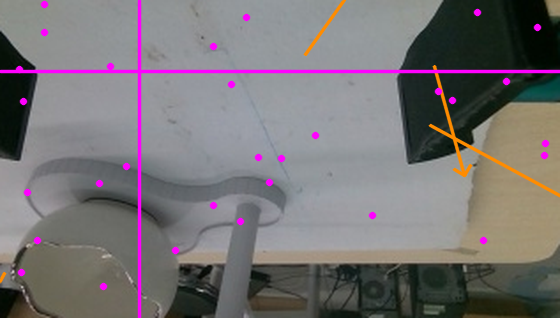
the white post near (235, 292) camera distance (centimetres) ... 27
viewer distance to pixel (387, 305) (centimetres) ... 160
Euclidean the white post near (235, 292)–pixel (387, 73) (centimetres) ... 18
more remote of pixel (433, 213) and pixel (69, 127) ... pixel (433, 213)
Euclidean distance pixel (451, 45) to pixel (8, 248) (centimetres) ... 62
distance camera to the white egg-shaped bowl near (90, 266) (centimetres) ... 36
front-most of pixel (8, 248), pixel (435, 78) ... pixel (435, 78)
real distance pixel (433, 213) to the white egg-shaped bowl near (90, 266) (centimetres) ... 32
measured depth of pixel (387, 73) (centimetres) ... 21
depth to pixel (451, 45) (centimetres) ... 7
